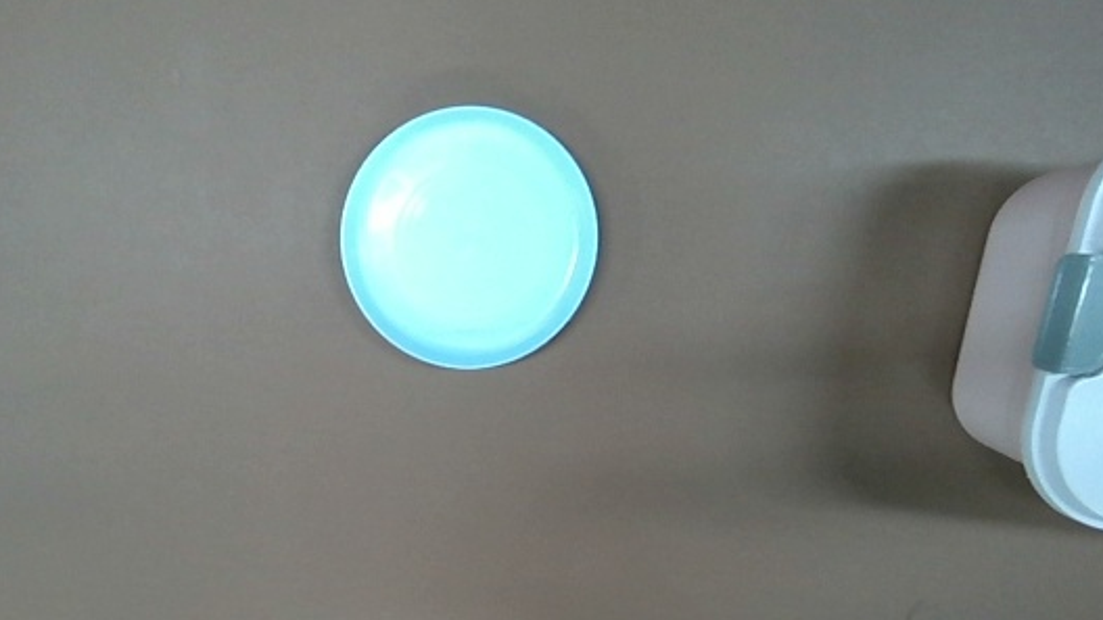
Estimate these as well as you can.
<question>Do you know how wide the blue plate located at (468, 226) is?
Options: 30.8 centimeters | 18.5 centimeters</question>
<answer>18.5 centimeters</answer>
